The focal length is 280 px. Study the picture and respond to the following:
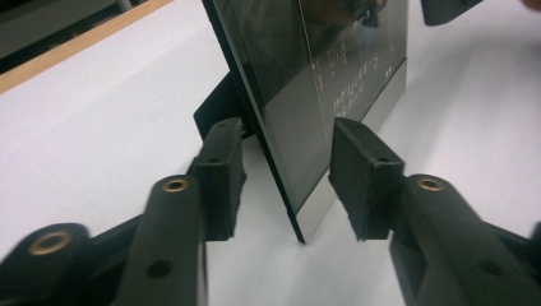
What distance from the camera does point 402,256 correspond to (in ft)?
0.241

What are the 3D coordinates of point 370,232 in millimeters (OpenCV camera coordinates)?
(30, 24, 82)

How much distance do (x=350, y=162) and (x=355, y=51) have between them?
0.083 m

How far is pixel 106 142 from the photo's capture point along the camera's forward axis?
0.221m

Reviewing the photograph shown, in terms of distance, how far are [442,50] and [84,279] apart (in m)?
0.314

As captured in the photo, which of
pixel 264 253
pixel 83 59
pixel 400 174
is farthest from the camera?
pixel 83 59

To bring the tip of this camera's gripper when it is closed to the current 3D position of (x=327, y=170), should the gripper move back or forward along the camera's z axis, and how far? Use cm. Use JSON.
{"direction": "forward", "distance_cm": 4.3}

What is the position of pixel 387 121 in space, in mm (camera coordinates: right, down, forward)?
(88, -24, 209)

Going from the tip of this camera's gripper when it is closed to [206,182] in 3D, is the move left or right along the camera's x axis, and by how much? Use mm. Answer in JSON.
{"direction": "left", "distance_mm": 23}

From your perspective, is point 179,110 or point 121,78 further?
point 121,78

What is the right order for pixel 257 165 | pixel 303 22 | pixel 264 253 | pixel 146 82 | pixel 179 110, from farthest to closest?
pixel 146 82 > pixel 179 110 > pixel 257 165 > pixel 264 253 > pixel 303 22

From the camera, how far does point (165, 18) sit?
0.364 m

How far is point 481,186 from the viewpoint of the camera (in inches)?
6.59

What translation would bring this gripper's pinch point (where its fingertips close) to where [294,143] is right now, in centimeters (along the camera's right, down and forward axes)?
(0.6, 0.0, 1.5)

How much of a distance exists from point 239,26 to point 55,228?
74mm

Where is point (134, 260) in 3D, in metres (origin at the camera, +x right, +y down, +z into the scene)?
(-0.027, 0.021, 0.054)

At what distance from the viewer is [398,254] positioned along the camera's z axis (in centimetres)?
7.5

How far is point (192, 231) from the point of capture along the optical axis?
0.201ft

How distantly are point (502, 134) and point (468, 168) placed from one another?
4.4cm

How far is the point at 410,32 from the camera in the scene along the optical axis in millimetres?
289

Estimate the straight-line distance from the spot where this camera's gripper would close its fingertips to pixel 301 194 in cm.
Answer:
4.0

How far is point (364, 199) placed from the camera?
7.9 cm

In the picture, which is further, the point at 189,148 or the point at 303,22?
the point at 189,148

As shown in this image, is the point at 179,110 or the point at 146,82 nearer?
the point at 179,110

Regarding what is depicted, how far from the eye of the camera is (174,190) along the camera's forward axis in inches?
2.93

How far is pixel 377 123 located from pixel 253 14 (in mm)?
135

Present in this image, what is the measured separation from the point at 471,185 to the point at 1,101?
1.337 ft
